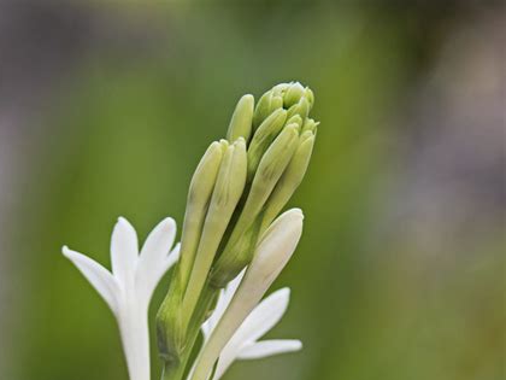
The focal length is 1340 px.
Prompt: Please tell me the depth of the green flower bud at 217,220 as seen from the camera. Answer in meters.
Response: 0.306 m

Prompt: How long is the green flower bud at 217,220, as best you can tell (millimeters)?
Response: 43 mm

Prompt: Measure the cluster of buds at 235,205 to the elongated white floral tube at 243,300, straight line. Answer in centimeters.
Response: 2.3 cm

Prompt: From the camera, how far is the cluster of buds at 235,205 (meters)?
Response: 0.306 m

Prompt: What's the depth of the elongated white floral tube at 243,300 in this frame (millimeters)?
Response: 313 mm

